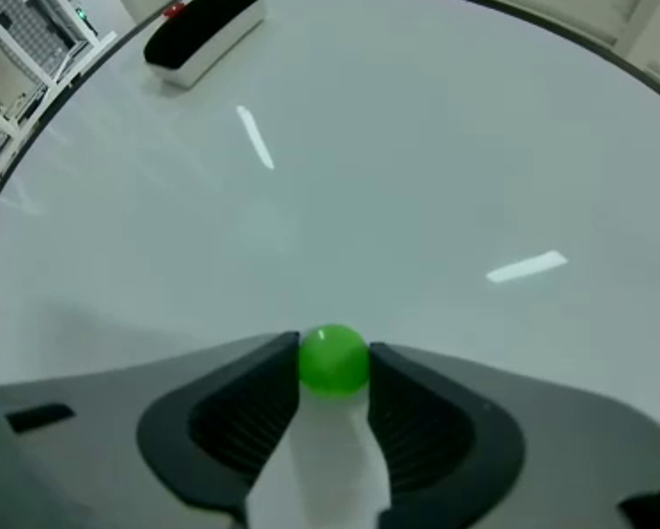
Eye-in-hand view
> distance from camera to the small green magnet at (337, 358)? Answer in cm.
11.5
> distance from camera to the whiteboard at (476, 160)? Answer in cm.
13.1
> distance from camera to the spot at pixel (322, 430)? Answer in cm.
11.5
